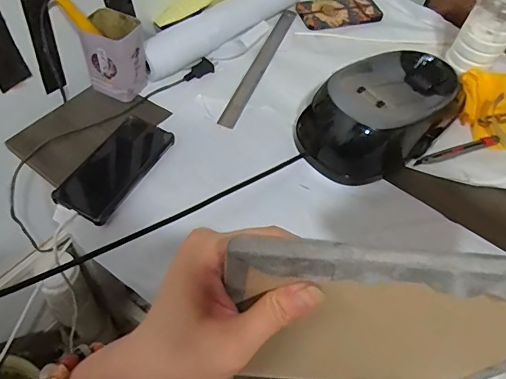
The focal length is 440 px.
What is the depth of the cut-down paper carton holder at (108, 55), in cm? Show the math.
Edges: (104, 7), (129, 102)
Actual size: about 14.4 cm
Apparent size = sqrt((129 - 104)^2 + (102 - 7)^2) = 98 px
Depth = focal length * actual size / apparent size = 440 * 14.4 / 98 = 64.7 cm
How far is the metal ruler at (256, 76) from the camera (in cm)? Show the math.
Edges: (290, 9), (224, 127)
Actual size: about 23.3 cm
Apparent size = sqrt((290 - 224)^2 + (127 - 9)^2) = 135 px
Depth = focal length * actual size / apparent size = 440 * 23.3 / 135 = 75.9 cm
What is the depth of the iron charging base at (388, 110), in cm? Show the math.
Edges: (437, 56), (320, 173)
Actual size: about 24.6 cm
Apparent size = sqrt((437 - 320)^2 + (173 - 56)^2) = 165 px
Depth = focal length * actual size / apparent size = 440 * 24.6 / 165 = 65.6 cm
